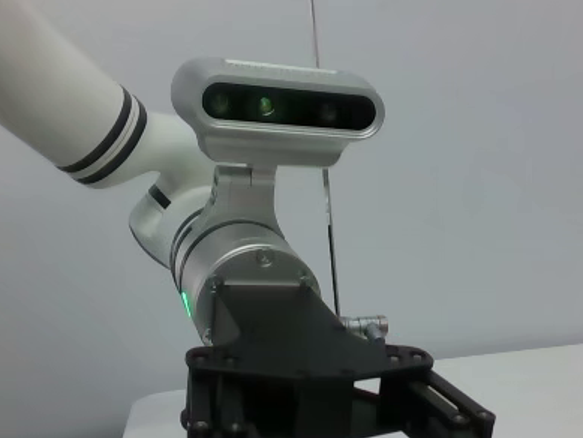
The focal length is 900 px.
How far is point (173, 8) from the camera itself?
799mm

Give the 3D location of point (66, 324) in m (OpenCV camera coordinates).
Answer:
(-0.199, 0.094, 0.809)

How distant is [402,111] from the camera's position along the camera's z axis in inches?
32.65

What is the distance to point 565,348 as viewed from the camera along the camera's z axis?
2.819ft

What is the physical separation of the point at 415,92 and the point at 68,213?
1.081ft

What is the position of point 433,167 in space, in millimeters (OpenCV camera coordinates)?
(132, -48, 837)

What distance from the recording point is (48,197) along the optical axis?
2.623 ft

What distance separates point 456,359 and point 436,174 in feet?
0.574

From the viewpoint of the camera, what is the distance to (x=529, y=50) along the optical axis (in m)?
0.837

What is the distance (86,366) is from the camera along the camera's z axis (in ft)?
2.669

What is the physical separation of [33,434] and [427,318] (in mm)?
371

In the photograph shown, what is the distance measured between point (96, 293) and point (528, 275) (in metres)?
0.400

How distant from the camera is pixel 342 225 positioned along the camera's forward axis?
83.3cm

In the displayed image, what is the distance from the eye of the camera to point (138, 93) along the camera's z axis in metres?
0.802

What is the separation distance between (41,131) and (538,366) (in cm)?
50.5

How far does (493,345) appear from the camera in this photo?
85.7 cm

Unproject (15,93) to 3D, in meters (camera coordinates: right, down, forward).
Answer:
(-0.143, -0.065, 0.480)

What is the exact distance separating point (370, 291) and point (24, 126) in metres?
0.423
